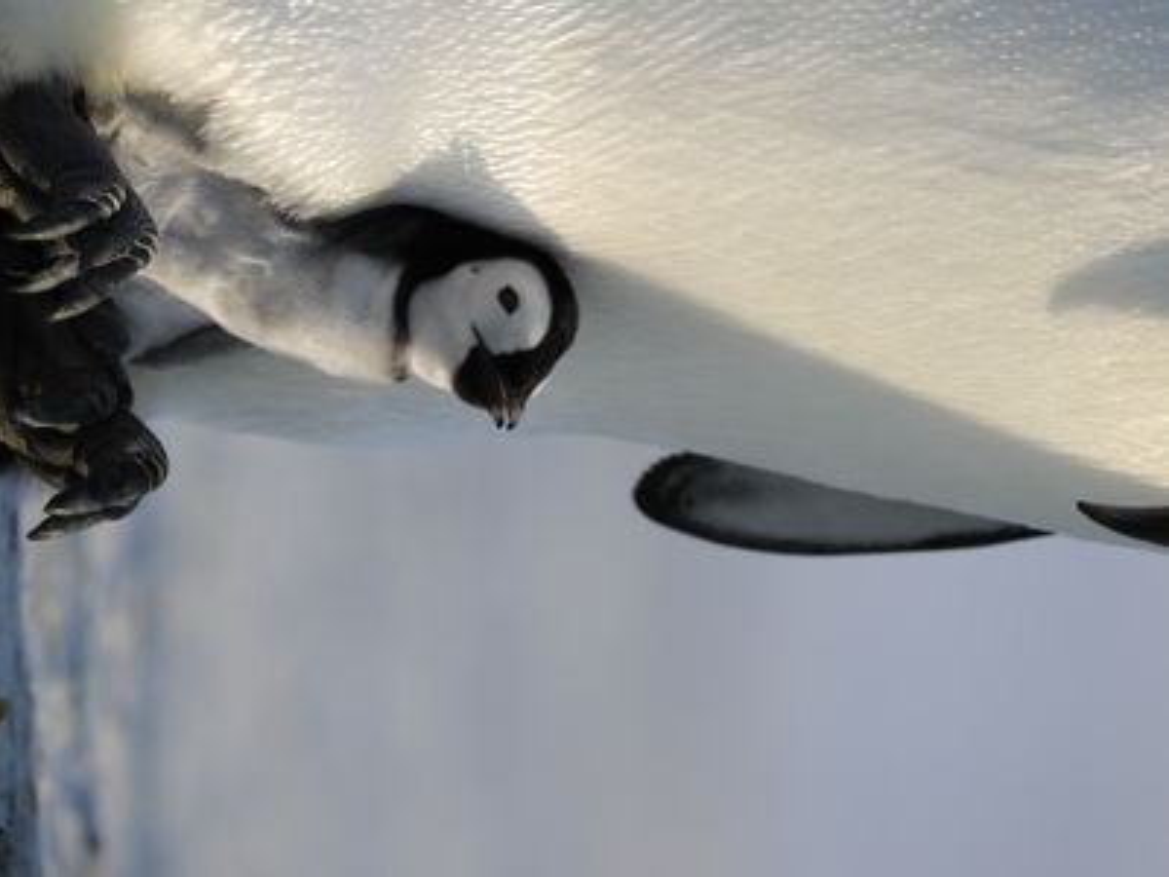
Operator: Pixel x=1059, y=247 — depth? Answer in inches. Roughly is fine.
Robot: 44
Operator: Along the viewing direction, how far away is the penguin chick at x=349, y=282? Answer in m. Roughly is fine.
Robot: 1.19
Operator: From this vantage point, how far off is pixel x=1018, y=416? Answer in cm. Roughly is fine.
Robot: 119
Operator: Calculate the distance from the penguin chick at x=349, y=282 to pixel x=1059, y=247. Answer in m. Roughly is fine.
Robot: 0.27
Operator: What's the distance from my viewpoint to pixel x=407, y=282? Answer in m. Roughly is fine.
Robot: 1.19
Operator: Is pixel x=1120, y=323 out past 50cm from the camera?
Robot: Yes.
